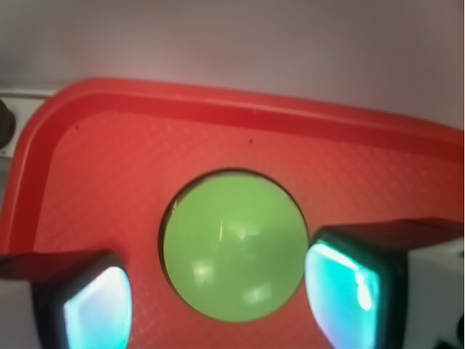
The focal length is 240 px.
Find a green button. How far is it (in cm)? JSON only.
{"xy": [236, 239], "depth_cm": 11.3}
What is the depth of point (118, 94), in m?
0.15
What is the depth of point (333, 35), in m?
0.10
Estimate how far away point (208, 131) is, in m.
0.16
